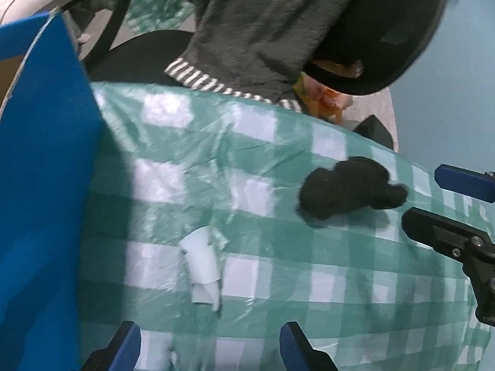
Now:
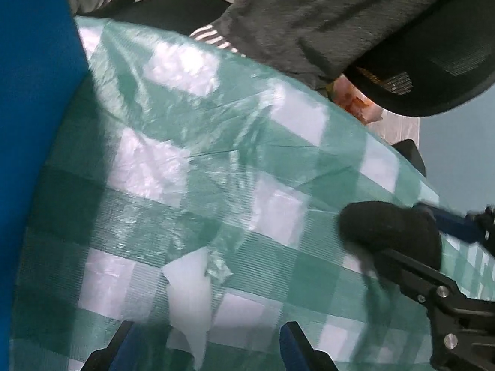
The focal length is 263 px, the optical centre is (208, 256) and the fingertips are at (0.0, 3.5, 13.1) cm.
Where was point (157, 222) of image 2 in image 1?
[171, 216]
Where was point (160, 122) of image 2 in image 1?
[159, 151]
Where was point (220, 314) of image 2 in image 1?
[227, 271]
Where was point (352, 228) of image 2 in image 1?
[313, 195]
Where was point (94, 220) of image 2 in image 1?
[128, 222]
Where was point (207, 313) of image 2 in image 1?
[216, 272]
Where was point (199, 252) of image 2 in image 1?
[201, 230]
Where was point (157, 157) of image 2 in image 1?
[162, 174]
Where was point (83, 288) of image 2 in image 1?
[126, 271]
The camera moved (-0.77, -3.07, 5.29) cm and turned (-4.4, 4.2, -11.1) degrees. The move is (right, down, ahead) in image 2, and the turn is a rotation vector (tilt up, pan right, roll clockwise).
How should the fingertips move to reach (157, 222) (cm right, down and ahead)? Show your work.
Match in image 1: (171, 216)
Lens distortion: small
Without the rotation = (171, 216) rotated by (4.4, -4.2, 11.1) degrees = (161, 186)
Shift in y = 186 - 222 = -36 px
Pixels from centre = 186 - 256 = -70 px
Depth = (focal length * move down - pixels from centre * move ahead) / shift = (263 * (-3.07) - (-70) * 5.29) / (-36) = (-807.41 - (-370.3)) / (-36) = -437.11 / (-36) = 12.1 cm
Right of the camera = (x - centre x) * depth / focal length = (157 - 208) * 12.1 / 263 = -2.3 cm
Down from the camera = (y - centre y) * depth / focal length = (222 - 256) * 12.1 / 263 = -1.6 cm
Offset = (right, down, depth) - fingertips = (-2.3, -1.6, 12.1) - (0.0, 3.5, 13.1) = (-2.3, -5.1, -1.0) cm
Would the fingertips close on that exact spot? no
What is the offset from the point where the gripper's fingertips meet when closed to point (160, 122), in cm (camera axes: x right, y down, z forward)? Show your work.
Match in image 1: (159, 151)
Lens distortion: too large to triangulate
Depth by eye ≈ 11.2 cm
Right of the camera ≈ -2.3 cm
Down from the camera ≈ -6.4 cm
Offset = (right, down, depth) - fingertips = (-2.3, -6.4, 11.2) - (0.0, 3.5, 13.1) = (-2.3, -9.9, -1.9) cm
Would the fingertips close on that exact spot? no
